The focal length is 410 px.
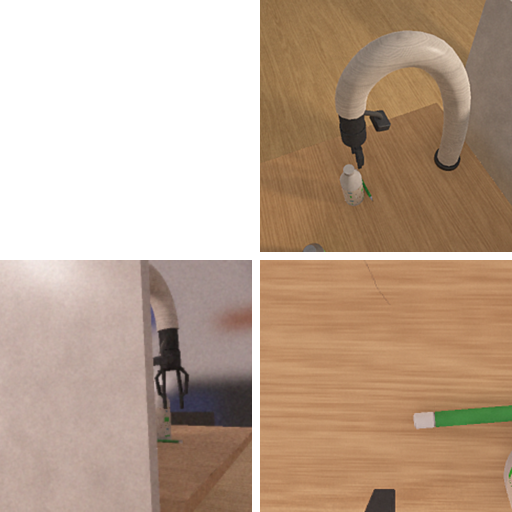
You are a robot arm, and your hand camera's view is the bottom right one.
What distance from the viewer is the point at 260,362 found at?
261mm

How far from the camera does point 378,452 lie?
0.265 metres

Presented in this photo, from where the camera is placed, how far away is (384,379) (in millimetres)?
253

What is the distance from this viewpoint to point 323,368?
0.841 ft

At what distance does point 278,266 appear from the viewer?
0.245 meters

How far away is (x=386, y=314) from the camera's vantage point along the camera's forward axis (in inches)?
9.58
